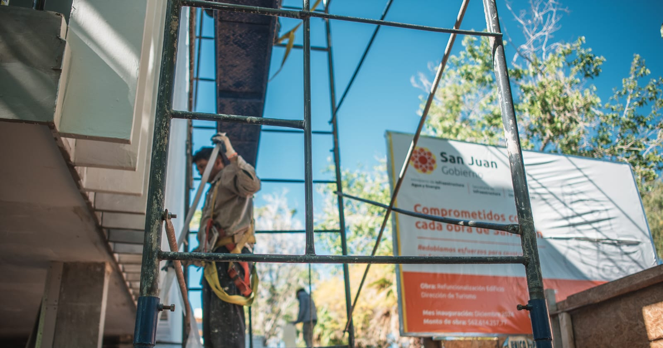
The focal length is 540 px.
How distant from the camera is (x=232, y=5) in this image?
7.07ft

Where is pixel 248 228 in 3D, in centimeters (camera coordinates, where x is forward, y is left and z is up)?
(431, 67, -44)

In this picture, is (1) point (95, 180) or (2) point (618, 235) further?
(2) point (618, 235)

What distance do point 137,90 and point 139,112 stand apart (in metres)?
0.14

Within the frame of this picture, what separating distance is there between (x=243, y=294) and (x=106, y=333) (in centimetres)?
412

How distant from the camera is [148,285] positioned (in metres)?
1.75

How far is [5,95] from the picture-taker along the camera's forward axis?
2.53m

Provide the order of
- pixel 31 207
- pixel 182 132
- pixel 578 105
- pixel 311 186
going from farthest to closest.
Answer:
pixel 578 105, pixel 182 132, pixel 31 207, pixel 311 186

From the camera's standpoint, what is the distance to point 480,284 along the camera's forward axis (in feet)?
21.3

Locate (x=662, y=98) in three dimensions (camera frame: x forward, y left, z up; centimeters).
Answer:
(1461, -900, 206)

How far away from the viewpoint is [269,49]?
527 cm

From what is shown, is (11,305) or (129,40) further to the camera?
(11,305)

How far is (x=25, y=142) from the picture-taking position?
115 inches

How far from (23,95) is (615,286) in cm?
327

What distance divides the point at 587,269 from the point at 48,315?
661 centimetres

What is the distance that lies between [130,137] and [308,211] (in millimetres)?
1336

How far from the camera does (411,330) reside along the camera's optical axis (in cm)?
593

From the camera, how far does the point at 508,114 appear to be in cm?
225

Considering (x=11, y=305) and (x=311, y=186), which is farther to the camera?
(x=11, y=305)

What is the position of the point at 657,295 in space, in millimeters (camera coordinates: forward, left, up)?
(2762, -1676, -626)

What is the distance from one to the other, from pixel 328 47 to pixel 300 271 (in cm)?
2338

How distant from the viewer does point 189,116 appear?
197 centimetres

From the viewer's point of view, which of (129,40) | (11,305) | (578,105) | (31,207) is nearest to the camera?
(129,40)
